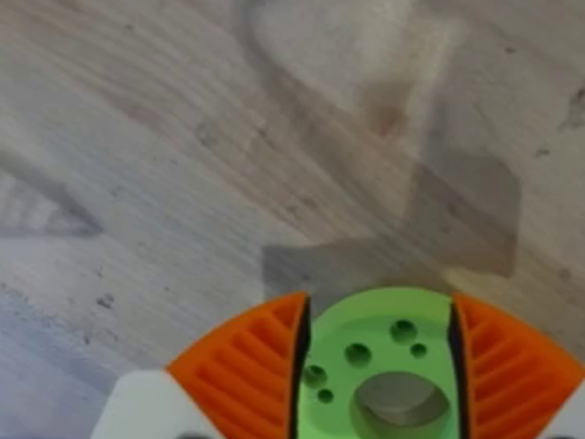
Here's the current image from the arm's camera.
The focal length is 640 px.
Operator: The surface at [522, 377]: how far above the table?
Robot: Its height is 4.6 in.
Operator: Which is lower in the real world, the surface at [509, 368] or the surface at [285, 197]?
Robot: It's the surface at [285, 197].
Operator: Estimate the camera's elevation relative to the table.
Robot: The camera is at 8.5 in.
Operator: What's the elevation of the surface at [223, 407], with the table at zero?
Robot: Its height is 5.2 in.
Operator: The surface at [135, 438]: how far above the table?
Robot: It's 5.6 in up.
